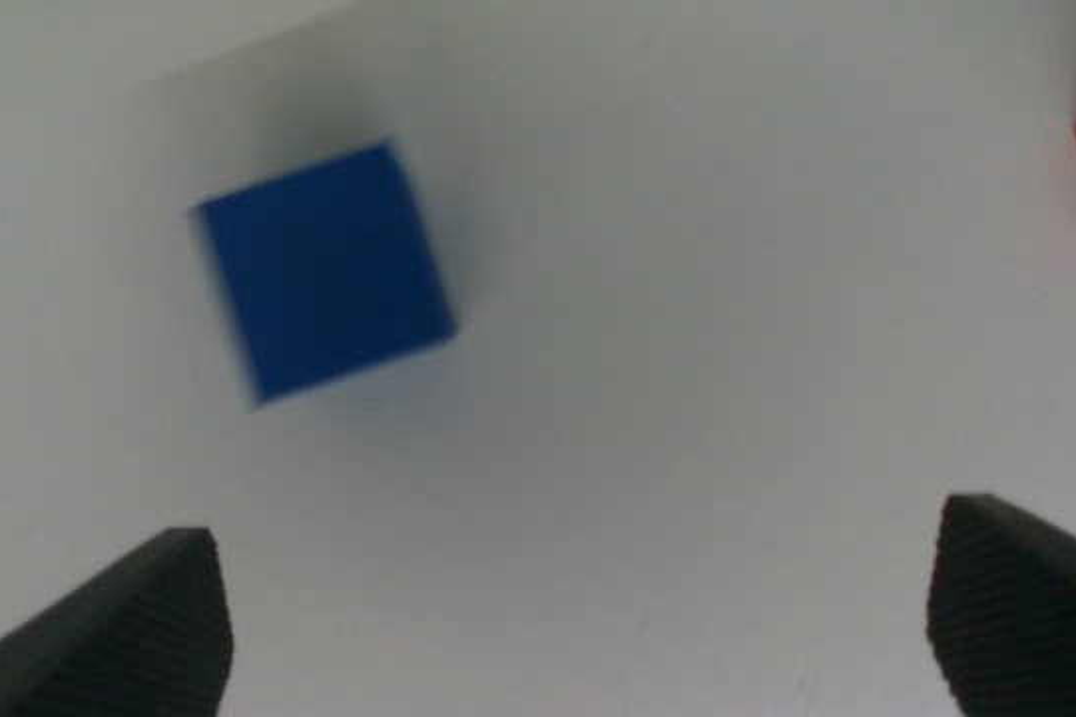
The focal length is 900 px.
Q: How wide is the blue cube where the fingers would close on it in cm? Round it.
A: ~5 cm.
